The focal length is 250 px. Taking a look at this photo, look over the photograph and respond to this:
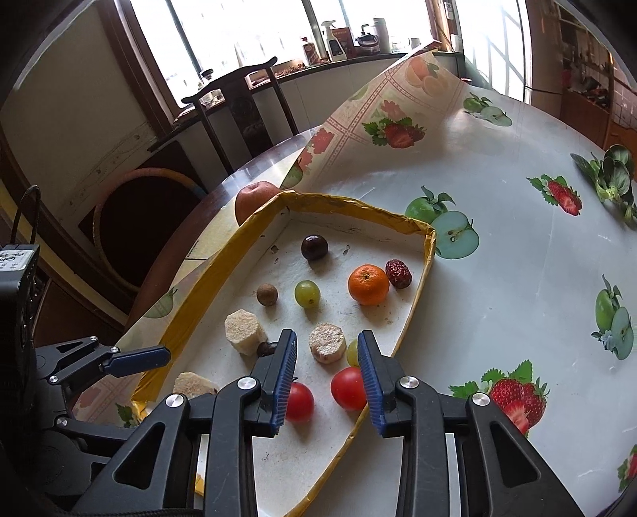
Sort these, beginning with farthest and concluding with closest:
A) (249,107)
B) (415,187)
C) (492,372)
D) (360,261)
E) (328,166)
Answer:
1. (249,107)
2. (328,166)
3. (415,187)
4. (360,261)
5. (492,372)

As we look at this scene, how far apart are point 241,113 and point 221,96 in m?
0.165

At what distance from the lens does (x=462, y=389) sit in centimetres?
15.6

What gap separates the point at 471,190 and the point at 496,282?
0.118 meters

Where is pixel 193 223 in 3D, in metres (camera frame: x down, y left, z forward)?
(-0.109, 0.281, 0.466)

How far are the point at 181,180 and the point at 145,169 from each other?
0.215 metres

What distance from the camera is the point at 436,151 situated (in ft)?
0.922

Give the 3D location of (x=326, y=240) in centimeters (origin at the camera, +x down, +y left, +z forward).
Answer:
(-3.8, -0.2, 27.5)

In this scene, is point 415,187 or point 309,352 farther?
point 415,187

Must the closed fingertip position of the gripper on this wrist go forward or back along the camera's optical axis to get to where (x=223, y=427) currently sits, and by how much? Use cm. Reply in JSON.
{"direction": "back", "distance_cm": 7.3}

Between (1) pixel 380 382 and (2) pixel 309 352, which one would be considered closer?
(1) pixel 380 382

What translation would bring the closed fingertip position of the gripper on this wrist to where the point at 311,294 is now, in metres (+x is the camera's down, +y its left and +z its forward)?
(-0.018, 0.013, 0.090)

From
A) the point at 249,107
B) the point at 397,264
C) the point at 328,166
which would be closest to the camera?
the point at 397,264

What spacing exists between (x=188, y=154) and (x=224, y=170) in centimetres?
21.3

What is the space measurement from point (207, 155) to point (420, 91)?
1.046 meters

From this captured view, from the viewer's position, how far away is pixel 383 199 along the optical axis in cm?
28.4

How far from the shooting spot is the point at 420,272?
8.71 inches

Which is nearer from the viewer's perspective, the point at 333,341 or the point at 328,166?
the point at 333,341

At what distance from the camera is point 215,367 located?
215 millimetres

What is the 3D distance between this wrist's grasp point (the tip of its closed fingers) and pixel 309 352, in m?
0.085

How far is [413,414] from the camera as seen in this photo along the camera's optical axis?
60mm

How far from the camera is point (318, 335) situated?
0.649 feet

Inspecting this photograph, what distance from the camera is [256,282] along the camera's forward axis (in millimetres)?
266

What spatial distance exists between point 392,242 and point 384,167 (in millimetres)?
125

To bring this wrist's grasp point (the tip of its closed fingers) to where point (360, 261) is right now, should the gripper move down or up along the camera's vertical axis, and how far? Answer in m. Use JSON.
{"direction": "up", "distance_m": 0.049}

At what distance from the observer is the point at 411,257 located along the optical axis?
0.768 ft

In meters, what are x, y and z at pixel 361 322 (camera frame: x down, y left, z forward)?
(0.042, -0.032, 0.211)
